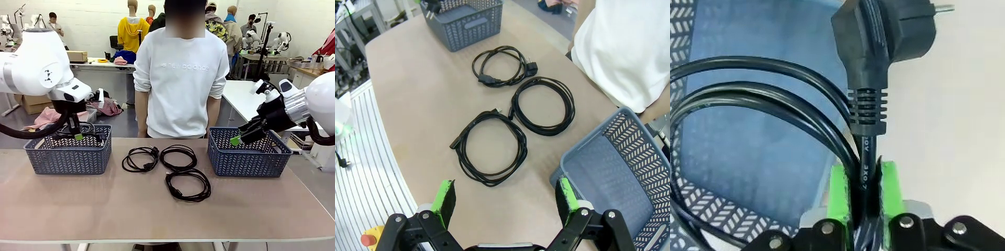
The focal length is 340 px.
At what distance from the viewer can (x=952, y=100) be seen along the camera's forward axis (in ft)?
1.101

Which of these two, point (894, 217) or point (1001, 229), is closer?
point (894, 217)

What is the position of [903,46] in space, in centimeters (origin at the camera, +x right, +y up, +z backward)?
(2.6, 3.0, -12.6)

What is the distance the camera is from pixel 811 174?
1.298ft

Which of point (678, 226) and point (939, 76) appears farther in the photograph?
point (678, 226)

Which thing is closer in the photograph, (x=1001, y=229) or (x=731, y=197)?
(x=1001, y=229)

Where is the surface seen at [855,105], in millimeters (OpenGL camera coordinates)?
(7, 8, -133)

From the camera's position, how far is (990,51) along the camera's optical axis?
1.014 ft

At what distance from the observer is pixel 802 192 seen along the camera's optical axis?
40.7 centimetres

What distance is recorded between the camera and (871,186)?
143 millimetres

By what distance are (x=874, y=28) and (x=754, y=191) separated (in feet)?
1.133

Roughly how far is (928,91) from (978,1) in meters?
0.104

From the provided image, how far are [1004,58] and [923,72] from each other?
0.283ft

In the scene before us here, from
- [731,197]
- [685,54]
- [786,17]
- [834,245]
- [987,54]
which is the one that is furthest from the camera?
[731,197]

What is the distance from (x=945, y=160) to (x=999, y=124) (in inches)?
2.79

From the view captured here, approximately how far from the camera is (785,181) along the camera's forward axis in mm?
407

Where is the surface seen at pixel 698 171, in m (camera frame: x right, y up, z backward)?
(-0.188, -0.066, -0.433)

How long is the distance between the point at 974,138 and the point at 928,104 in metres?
0.065

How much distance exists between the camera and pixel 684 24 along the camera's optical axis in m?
0.341

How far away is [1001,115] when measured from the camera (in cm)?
32.9

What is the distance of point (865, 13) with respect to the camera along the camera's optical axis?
0.396ft

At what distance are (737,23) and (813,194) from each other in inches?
8.63

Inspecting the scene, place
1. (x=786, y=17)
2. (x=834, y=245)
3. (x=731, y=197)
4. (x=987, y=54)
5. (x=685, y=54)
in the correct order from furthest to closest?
(x=731, y=197) → (x=685, y=54) → (x=786, y=17) → (x=987, y=54) → (x=834, y=245)
